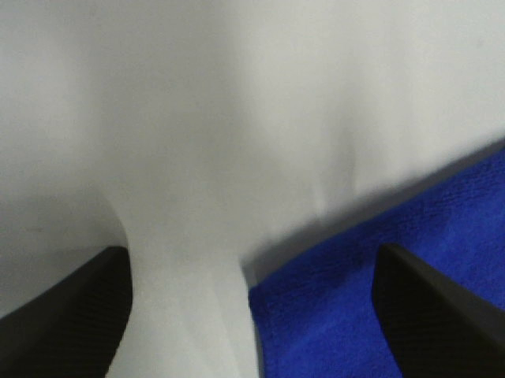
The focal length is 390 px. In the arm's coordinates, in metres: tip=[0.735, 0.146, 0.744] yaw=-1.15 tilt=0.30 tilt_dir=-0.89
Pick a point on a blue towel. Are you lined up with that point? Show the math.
Blue towel: at (312, 310)
Where the gripper would land: (235, 248)
Error right in the picture: about 0.026 m
Error up in the picture: about -0.023 m
Picture right, in the arm's axes = (cos(yaw), sin(yaw)) = (cos(-1.15), sin(-1.15)) = (0.408, -0.913)
Picture up, in the arm's axes = (-sin(yaw), cos(yaw)) = (0.913, 0.408)
Move = error right * picture right + error up * picture up = 0.026 * (0.408, -0.913) + (-0.023) * (0.913, 0.408) = (-0.010, -0.033) m
Goal = tip + move = (0.735, 0.146) + (-0.010, -0.033) = (0.725, 0.113) m
Length of the move = sqrt((-0.010)^2 + (-0.033)^2) = 0.034 m
Lined up (within 0.02 m)? 0.034 >= 0.02, so no
